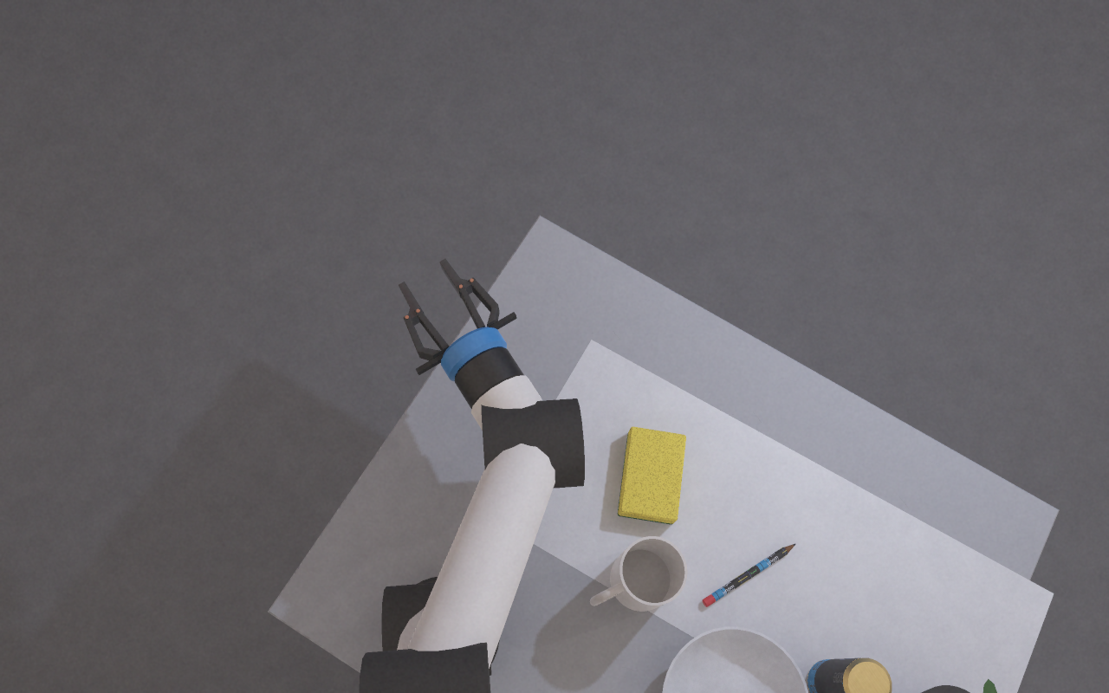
### Could you estimate how far the pencil @ column 747, row 575 is from the camera?
A: 116 centimetres
B: 78 centimetres
A

### How much larger is the depth of the spot at column 880, row 143 than that of the mug @ column 646, row 575?
A: 22 centimetres
B: 211 centimetres
C: 47 centimetres
D: 100 centimetres
D

### Depth estimate for the sponge @ column 651, row 476, please.
A: 58 centimetres
B: 82 centimetres
C: 117 centimetres
C

### Of the spot at column 1106, row 125 and the spot at column 510, row 319, which lies nearer to the camera?
A: the spot at column 1106, row 125
B: the spot at column 510, row 319
B

### I need to know which is nearer the camera, the spot at column 578, row 481 or the spot at column 229, row 11.
A: the spot at column 229, row 11
B: the spot at column 578, row 481
B

### how far between the sponge @ column 651, row 476 and the mug @ column 646, row 575
A: 19 centimetres
B: 8 centimetres
C: 31 centimetres
D: 12 centimetres
D

